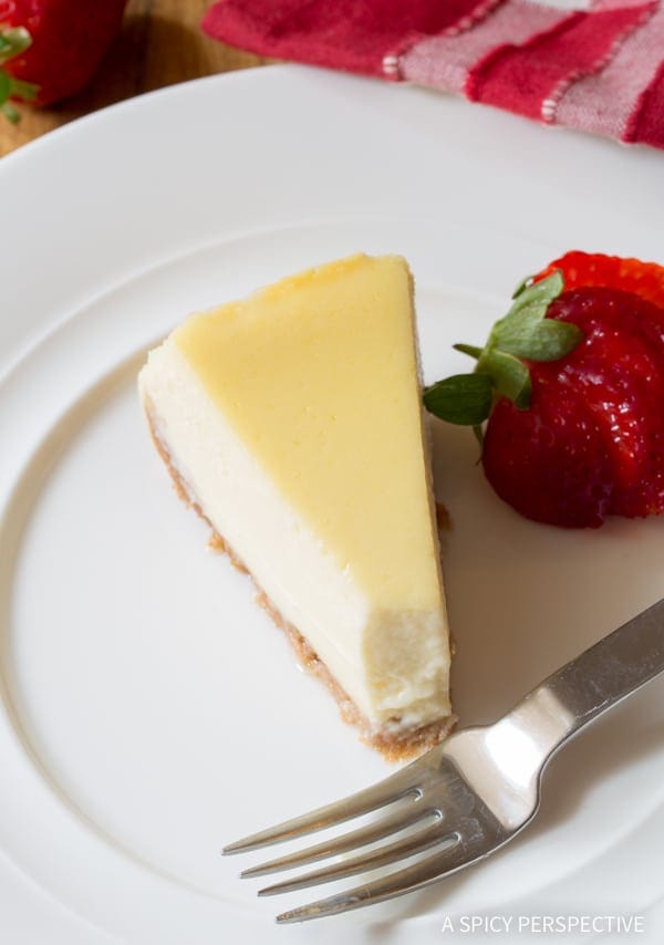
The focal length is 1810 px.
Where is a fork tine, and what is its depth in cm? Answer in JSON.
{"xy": [385, 885], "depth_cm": 31.9}
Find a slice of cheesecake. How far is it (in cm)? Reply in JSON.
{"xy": [321, 481], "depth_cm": 34.9}
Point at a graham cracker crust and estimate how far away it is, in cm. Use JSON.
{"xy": [302, 646], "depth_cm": 36.2}
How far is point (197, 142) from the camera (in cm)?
44.5
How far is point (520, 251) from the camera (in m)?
0.423
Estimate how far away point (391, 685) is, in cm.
34.5
